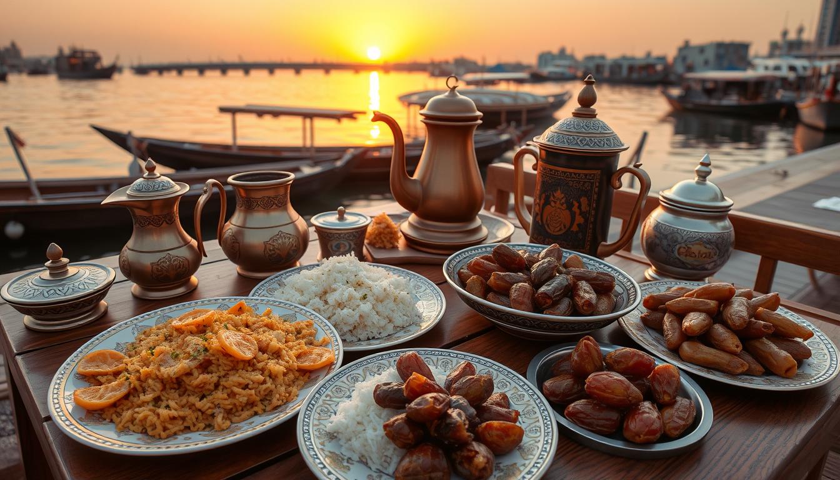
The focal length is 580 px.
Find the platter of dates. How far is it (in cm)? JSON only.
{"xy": [541, 289], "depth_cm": 61.3}
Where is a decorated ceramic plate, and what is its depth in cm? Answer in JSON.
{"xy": [185, 440], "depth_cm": 46.9}
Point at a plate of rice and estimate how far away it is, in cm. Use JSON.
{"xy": [194, 375], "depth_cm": 51.4}
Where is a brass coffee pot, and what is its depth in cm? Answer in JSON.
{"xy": [440, 175], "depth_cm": 91.5}
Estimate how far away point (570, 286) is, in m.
0.62
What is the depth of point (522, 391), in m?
0.50
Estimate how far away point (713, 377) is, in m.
0.56
